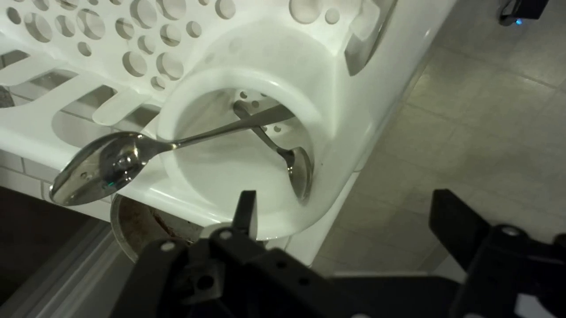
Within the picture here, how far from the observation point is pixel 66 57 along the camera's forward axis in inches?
11.72

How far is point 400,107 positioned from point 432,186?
0.400 m

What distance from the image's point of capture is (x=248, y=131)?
304mm

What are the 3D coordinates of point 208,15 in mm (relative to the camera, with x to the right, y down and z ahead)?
(-62, -119, 264)

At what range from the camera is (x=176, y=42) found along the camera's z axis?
28.3cm

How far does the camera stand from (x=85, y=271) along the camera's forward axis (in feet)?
4.286

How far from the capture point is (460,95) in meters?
1.194

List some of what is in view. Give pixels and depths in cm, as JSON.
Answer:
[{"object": "round white cup", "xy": [247, 73], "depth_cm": 18.7}]

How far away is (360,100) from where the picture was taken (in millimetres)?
183

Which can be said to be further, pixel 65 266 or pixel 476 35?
pixel 65 266

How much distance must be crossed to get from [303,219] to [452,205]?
101 mm

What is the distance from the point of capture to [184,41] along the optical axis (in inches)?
10.89

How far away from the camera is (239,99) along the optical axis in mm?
296

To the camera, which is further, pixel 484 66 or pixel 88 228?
pixel 88 228

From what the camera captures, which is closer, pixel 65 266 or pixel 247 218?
pixel 247 218

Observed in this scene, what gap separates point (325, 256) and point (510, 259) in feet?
5.713

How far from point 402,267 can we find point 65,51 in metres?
1.738

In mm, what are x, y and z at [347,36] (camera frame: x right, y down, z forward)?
(48, -95, 248)
